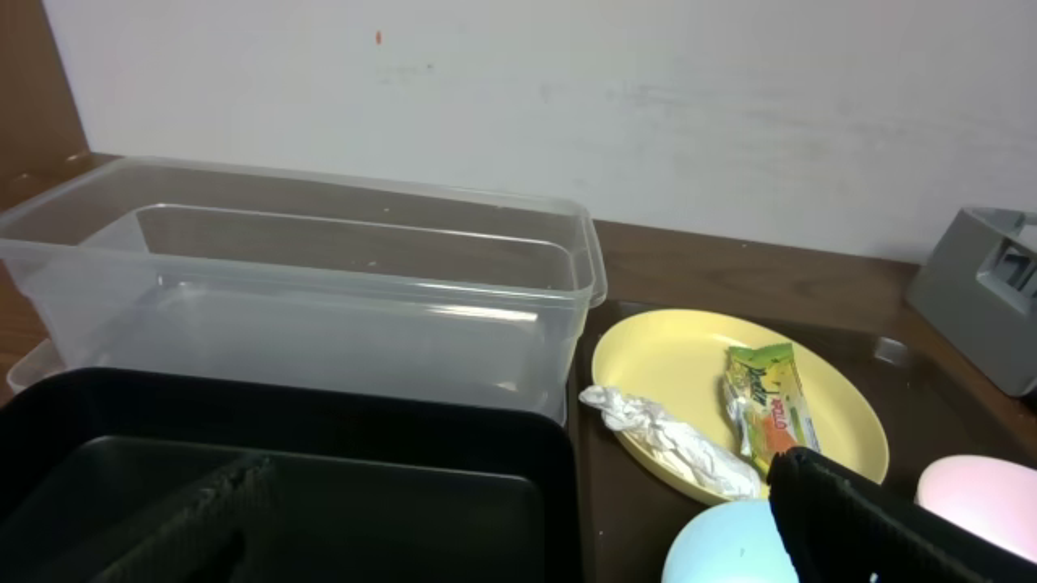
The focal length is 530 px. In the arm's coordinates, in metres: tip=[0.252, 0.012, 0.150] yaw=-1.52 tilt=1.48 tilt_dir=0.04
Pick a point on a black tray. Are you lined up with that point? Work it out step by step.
Black tray: pixel (326, 488)
Spot straight below the gripper: below the image
Error right in the image ~ -0.079 m
Error up in the image ~ 0.114 m
Image right, in the arm's axes = (cos(yaw), sin(yaw)) = (cos(-1.52), sin(-1.52)) = (0.051, -0.999)
Image up, in the arm's axes = (-sin(yaw), cos(yaw)) = (0.999, 0.051)
Move = error right * image right + error up * image up = -0.079 * (0.051, -0.999) + 0.114 * (0.999, 0.051) = (0.110, 0.085) m
Goal = tip + move = (0.252, 0.012) + (0.110, 0.085) = (0.362, 0.097) m
Length of the move = sqrt(0.110**2 + 0.085**2) = 0.139 m
Lined up (within 0.02 m)? 0.139 >= 0.02, so no
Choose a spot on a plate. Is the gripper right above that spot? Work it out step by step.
Plate: pixel (665, 365)
Spot straight below the gripper: below the image
Error right in the image ~ 0.126 m
Error up in the image ~ 0.236 m
Image right, in the arm's axes = (cos(yaw), sin(yaw)) = (cos(-1.52), sin(-1.52)) = (0.051, -0.999)
Image up, in the arm's axes = (-sin(yaw), cos(yaw)) = (0.999, 0.051)
Move = error right * image right + error up * image up = 0.126 * (0.051, -0.999) + 0.236 * (0.999, 0.051) = (0.242, -0.114) m
Goal = tip + move = (0.252, 0.012) + (0.242, -0.114) = (0.494, -0.102) m
Length of the move = sqrt(0.242**2 + (-0.114)**2) = 0.268 m
Lined up (within 0.02 m)? 0.268 >= 0.02, so no
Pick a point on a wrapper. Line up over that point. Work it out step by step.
Wrapper: pixel (765, 402)
Spot straight below the gripper: below the image
Error right in the image ~ 0.186 m
Error up in the image ~ 0.201 m
Image right, in the arm's axes = (cos(yaw), sin(yaw)) = (cos(-1.52), sin(-1.52)) = (0.051, -0.999)
Image up, in the arm's axes = (-sin(yaw), cos(yaw)) = (0.999, 0.051)
Move = error right * image right + error up * image up = 0.186 * (0.051, -0.999) + 0.201 * (0.999, 0.051) = (0.210, -0.176) m
Goal = tip + move = (0.252, 0.012) + (0.210, -0.176) = (0.462, -0.164) m
Length of the move = sqrt(0.210**2 + (-0.176)**2) = 0.274 m
Lined up before moving (within 0.02 m)? 0.274 >= 0.02, so no
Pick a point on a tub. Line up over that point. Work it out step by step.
Tub: pixel (326, 292)
Spot straight below the gripper: below the image
Error right in the image ~ -0.086 m
Error up in the image ~ 0.155 m
Image right, in the arm's axes = (cos(yaw), sin(yaw)) = (cos(-1.52), sin(-1.52)) = (0.051, -0.999)
Image up, in the arm's axes = (-sin(yaw), cos(yaw)) = (0.999, 0.051)
Move = error right * image right + error up * image up = -0.086 * (0.051, -0.999) + 0.155 * (0.999, 0.051) = (0.150, 0.094) m
Goal = tip + move = (0.252, 0.012) + (0.150, 0.094) = (0.402, 0.106) m
Length of the move = sqrt(0.150**2 + 0.094**2) = 0.177 m
Lined up before moving (within 0.02 m)? 0.177 >= 0.02, so no
